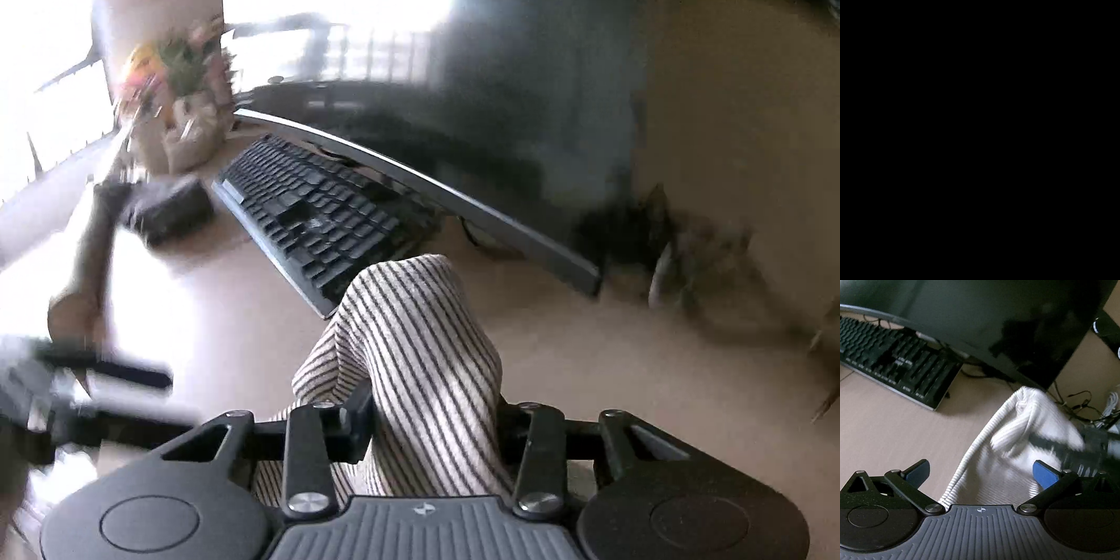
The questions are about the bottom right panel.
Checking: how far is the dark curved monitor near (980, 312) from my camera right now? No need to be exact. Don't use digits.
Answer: ten inches
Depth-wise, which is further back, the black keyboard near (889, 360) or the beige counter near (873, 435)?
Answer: the black keyboard
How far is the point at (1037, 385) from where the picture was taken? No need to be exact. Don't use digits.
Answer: twelve inches
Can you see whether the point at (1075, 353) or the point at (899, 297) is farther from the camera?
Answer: the point at (1075, 353)
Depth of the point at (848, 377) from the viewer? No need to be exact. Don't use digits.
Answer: nine inches
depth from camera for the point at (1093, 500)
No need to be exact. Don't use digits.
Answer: two inches
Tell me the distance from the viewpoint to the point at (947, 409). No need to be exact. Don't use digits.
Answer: twelve inches
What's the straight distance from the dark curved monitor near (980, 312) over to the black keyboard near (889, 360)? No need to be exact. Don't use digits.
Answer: eight inches
